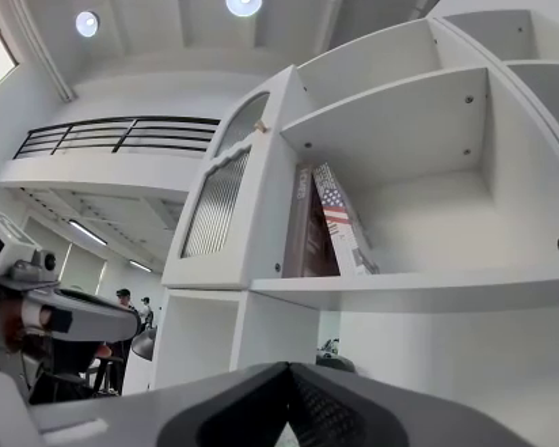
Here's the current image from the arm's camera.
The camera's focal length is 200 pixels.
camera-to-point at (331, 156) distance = 451 millimetres.
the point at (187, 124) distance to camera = 2873 millimetres.
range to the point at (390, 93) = 299 millimetres.
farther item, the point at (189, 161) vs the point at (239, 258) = The point at (189, 161).
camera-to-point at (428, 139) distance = 349 millimetres.
